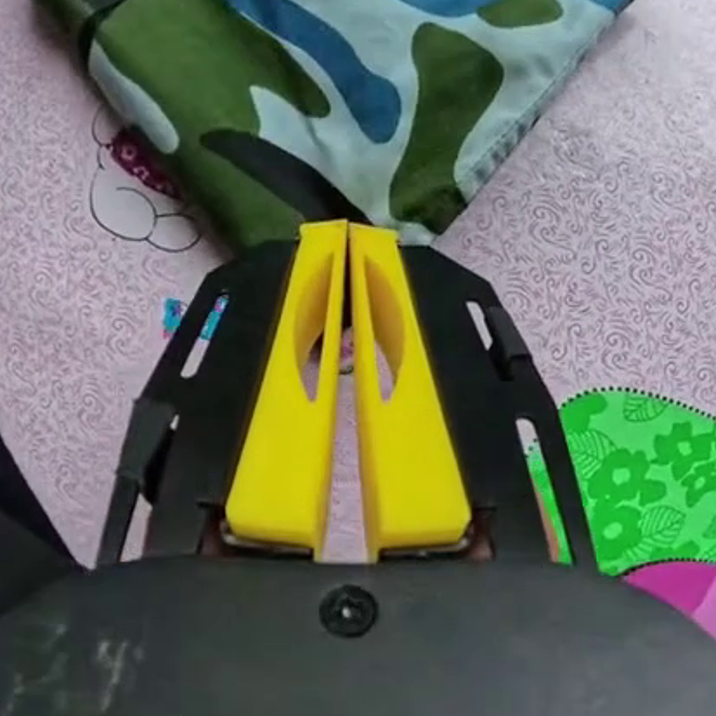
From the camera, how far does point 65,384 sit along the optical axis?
0.22 meters

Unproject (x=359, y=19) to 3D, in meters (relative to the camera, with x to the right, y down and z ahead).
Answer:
(0.001, -0.139, 0.168)

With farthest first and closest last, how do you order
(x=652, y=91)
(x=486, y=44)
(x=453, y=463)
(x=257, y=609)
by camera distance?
(x=652, y=91)
(x=486, y=44)
(x=453, y=463)
(x=257, y=609)

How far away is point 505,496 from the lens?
0.228 ft

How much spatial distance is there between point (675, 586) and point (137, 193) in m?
0.34

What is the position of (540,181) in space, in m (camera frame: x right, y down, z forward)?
(0.085, -0.078, 0.203)

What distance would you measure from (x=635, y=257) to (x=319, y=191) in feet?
0.49

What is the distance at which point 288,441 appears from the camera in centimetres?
7.4

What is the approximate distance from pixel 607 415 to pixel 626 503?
4.6 centimetres

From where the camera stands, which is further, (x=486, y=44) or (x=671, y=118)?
(x=671, y=118)

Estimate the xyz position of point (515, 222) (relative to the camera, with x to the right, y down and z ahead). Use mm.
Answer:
(71, -58, 205)

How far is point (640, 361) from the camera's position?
0.20m

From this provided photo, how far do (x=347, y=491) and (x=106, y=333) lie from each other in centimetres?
13.2

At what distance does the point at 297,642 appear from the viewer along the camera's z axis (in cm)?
5.0

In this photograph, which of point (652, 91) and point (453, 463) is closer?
point (453, 463)

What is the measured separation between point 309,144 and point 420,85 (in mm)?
53

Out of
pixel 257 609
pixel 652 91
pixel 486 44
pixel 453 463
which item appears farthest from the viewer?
pixel 652 91

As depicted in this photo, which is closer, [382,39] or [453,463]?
[453,463]

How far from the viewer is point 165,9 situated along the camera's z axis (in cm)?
17.1

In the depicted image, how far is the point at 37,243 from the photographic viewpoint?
8.42 inches

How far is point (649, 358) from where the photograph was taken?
0.20 m

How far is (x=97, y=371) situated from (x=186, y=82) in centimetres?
14.1

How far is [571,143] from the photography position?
0.20 metres
